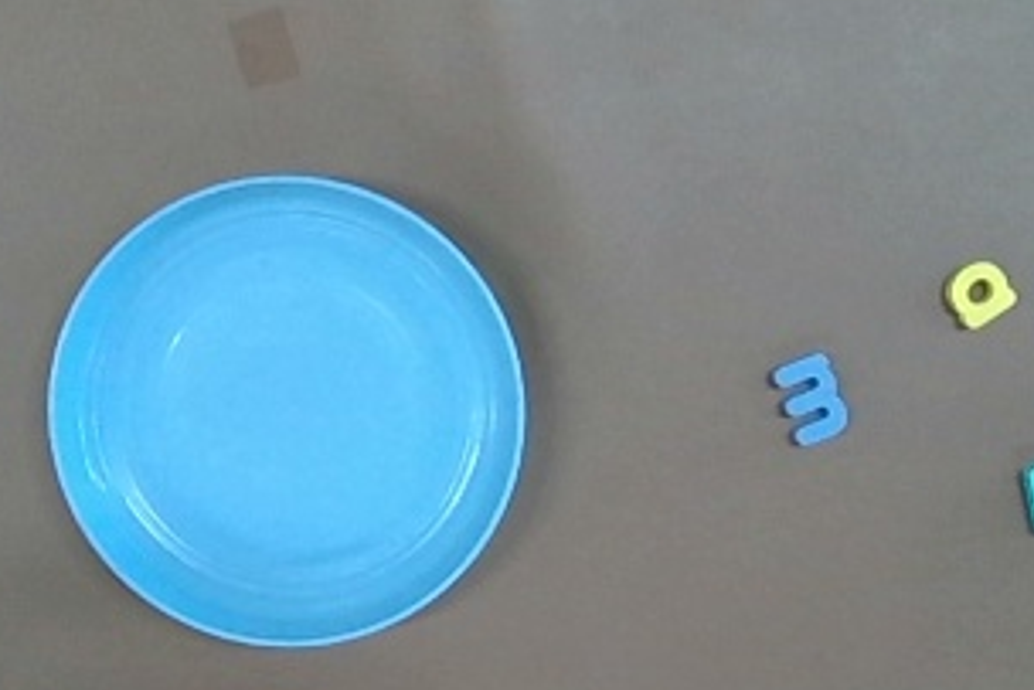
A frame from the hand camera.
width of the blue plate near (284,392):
0.199 meters
